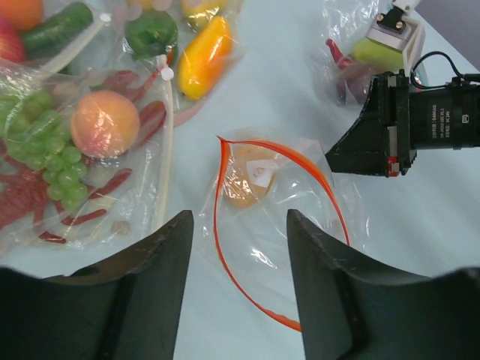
> How long is the yellow-orange fake fruit at column 205, row 58?
0.106 m.
> What's the minimum gripper opening that fits around the yellow-orange fake fruit at column 205, row 58?
0.059 m.
> Let me know the depth of the bag at column 85, row 142.
0.317 m.
> ok so the bumpy orange toy food at column 106, row 120 and the yellow-orange fake fruit at column 205, row 58, which one is further away from the camera in this shot
The yellow-orange fake fruit.
> How far off is the bumpy orange toy food at column 106, row 120 from the bag at column 85, row 142?
0.033 m.
